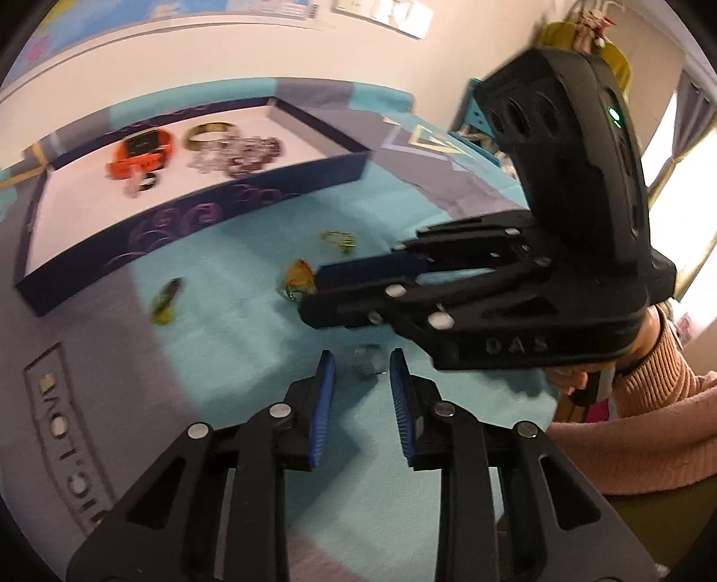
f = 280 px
The distance between the camera and point (346, 191) comes out to 22.9 cm.
Measured from the camera, the farther of point (429, 137) and point (288, 251) is point (429, 137).
From the lens, point (274, 278) is about 15.3 cm away.
In the real scene, point (469, 266) and point (544, 184) are separated by 6.3 cm, point to point.
Point (288, 251) and point (429, 137) sit about 37.8 cm from each other.
Looking through the camera, point (544, 184) is about 9.5 cm away.
The photo places point (275, 246) at a depth of 16.7 cm.
As the crow flies, point (275, 246) to point (274, 278) is 2.5 cm.
